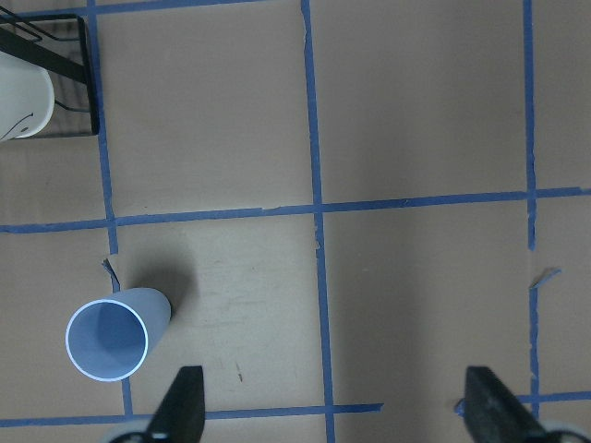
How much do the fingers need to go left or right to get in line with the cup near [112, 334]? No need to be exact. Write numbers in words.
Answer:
twenty-two centimetres left
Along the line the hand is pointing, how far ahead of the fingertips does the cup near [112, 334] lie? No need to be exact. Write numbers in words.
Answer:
thirty centimetres
